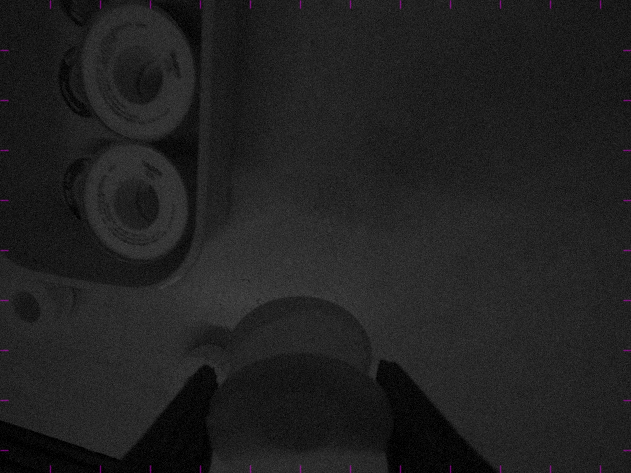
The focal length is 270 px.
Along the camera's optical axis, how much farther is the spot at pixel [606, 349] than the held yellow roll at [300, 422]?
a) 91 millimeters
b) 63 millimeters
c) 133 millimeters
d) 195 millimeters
c
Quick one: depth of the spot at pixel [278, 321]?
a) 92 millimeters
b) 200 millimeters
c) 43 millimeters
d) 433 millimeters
a
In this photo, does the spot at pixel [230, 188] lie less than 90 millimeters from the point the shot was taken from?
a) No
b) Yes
a
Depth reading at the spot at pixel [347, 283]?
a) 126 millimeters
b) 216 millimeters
b
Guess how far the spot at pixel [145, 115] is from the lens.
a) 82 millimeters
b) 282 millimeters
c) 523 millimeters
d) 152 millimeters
d
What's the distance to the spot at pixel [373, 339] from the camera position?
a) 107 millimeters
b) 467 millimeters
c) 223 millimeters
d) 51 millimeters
c
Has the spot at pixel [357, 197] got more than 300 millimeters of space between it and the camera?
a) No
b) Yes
a
